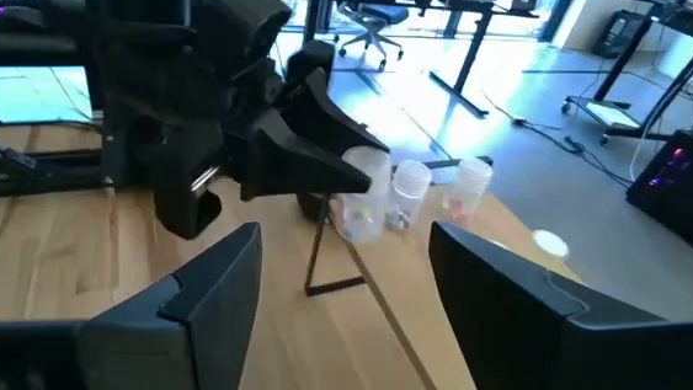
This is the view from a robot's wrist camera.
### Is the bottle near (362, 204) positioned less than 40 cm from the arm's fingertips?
Yes.

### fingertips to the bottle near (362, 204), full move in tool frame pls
Right 2.1 cm, down 6.1 cm, forward 14.6 cm.

